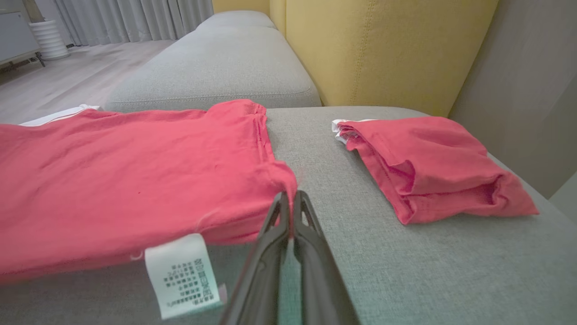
Which is farther from the spot the photo was taken from, the spot at [84, 287] or the spot at [534, 227]?

the spot at [534, 227]

So how far away from us is the spot at [386, 146] in this picture?

roughly 20.2 cm

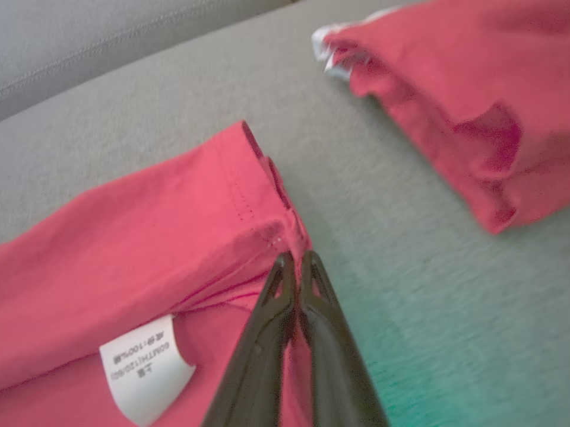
Which is farther from the spot the photo was taken from, the spot at [370, 115] or the spot at [479, 287]?

the spot at [370, 115]

So how far away from us is the spot at [295, 239] in this picture?

roughly 11.0 cm

